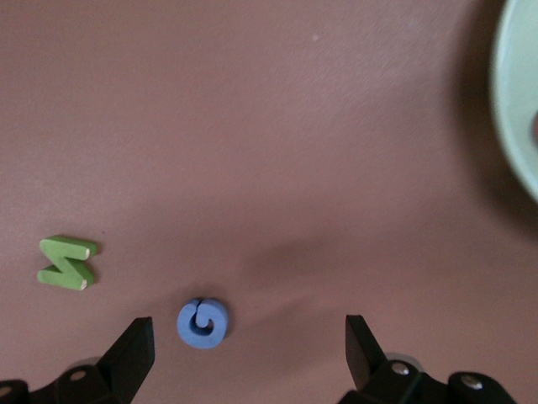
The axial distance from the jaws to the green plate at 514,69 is 2.2 cm.
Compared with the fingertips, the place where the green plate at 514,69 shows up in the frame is higher.
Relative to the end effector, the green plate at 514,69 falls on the right.
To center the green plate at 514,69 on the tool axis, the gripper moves 14.2 cm to the right and 12.9 cm up.
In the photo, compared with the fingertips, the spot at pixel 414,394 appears lower.
